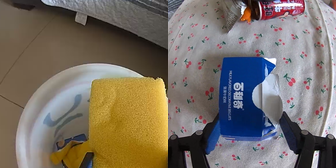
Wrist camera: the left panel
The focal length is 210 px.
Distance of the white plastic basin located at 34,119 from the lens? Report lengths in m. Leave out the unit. 0.193
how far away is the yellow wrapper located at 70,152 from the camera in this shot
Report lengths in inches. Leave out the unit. 11.6
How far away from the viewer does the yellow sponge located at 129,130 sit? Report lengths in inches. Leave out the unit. 4.1
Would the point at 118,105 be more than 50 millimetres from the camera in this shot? Yes.
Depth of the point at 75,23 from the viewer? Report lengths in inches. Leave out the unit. 28.0
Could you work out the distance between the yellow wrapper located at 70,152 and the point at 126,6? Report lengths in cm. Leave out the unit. 43.2
